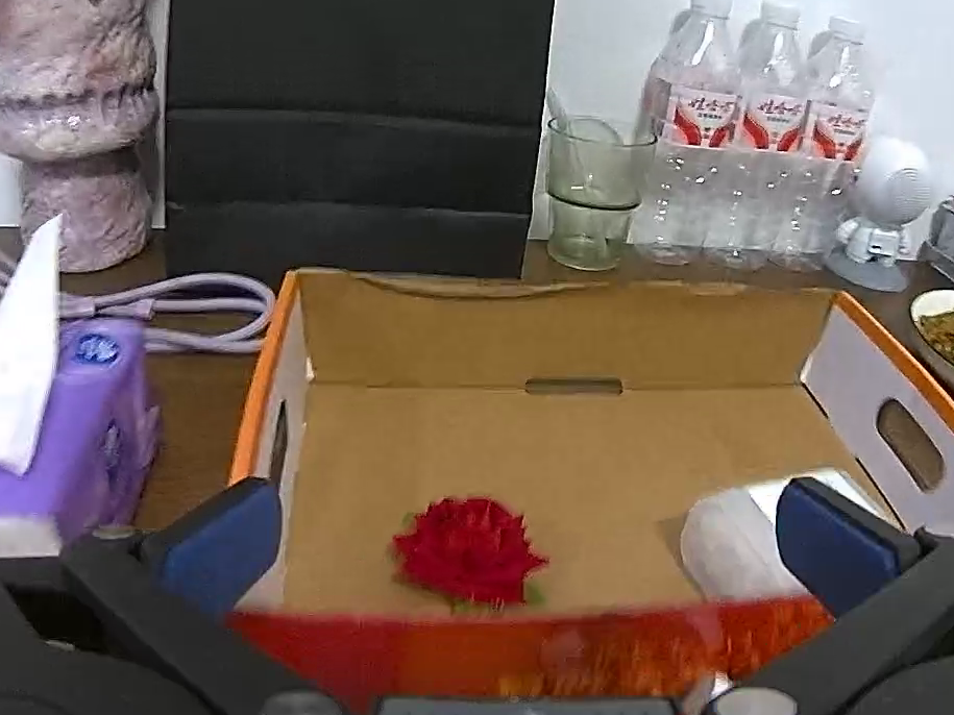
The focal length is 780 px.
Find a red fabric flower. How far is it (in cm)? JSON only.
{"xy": [469, 551], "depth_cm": 31.3}
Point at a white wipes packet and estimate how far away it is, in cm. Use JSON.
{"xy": [742, 539], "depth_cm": 30.6}
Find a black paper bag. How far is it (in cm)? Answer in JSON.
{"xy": [367, 54], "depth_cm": 48.2}
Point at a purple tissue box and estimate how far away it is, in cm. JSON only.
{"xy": [53, 430], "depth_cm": 25.9}
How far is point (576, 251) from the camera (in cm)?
63.4
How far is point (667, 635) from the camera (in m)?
0.24
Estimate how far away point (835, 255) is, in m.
0.70
